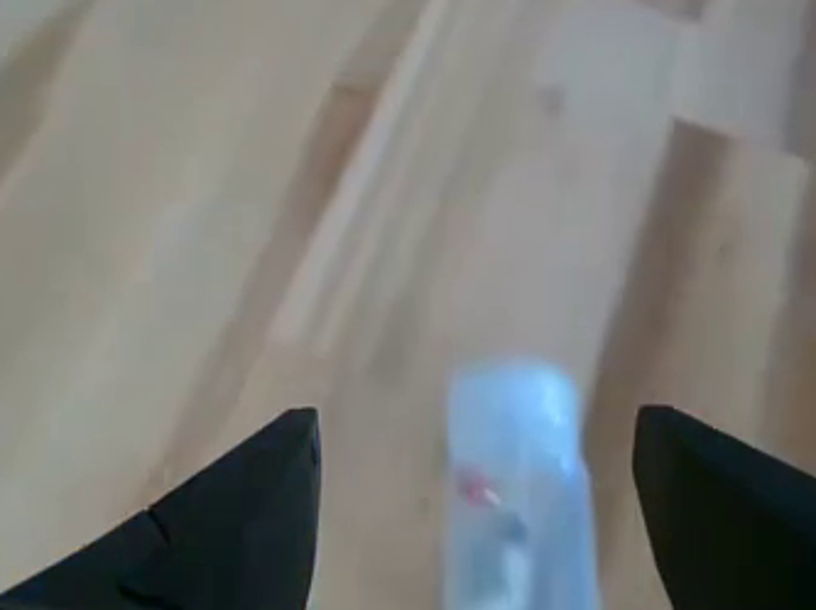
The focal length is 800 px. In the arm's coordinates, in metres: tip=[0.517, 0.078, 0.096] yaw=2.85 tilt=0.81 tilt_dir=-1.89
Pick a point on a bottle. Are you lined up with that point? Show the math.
Bottle: pixel (523, 584)
Where the gripper would land if lowered straight down: (448, 545)
Error right in the image ≈ 0.016 m
Error up in the image ≈ -0.010 m
Image right, in the arm's axes = (cos(yaw), sin(yaw)) = (cos(2.85), sin(2.85)) = (-0.958, 0.287)
Image up, in the arm's axes = (-sin(yaw), cos(yaw)) = (-0.287, -0.958)
Move = error right · image right + error up · image up = 0.016 · (-0.958, 0.287) + (-0.010) · (-0.287, -0.958) = (-0.012, 0.014) m
Target = tip + move = (0.517, 0.078) + (-0.012, 0.014) = (0.505, 0.092) m
Length of the move = √((-0.012)² + 0.014²) = 0.018 m
Lined up (within 0.02 m)? 0.018 < 0.02, so yes
